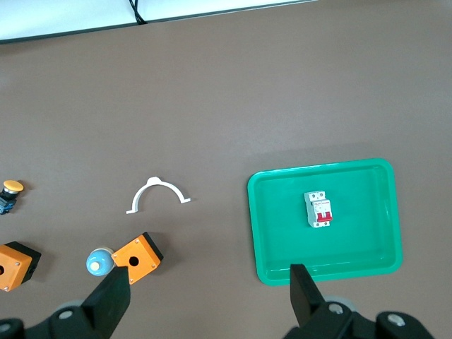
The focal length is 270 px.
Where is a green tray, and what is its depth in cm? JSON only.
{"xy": [360, 245], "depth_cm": 64.3}
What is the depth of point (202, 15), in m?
0.645
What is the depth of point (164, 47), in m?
0.647
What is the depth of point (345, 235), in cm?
64.3
